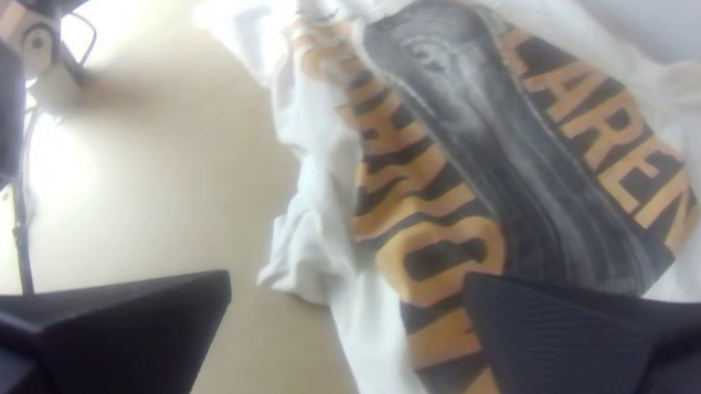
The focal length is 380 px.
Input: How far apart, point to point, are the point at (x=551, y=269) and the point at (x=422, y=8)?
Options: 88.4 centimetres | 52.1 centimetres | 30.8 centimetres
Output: 30.8 centimetres
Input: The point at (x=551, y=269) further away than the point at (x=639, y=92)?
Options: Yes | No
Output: No
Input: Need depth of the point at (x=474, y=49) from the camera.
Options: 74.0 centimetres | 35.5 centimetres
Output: 35.5 centimetres
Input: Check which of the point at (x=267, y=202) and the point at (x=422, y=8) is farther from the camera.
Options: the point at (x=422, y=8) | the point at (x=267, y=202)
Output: the point at (x=422, y=8)
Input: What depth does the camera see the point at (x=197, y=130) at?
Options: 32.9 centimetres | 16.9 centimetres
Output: 32.9 centimetres
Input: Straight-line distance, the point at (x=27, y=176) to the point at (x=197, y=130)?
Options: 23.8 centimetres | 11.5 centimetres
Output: 23.8 centimetres
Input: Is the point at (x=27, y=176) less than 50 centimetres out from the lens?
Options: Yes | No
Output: Yes
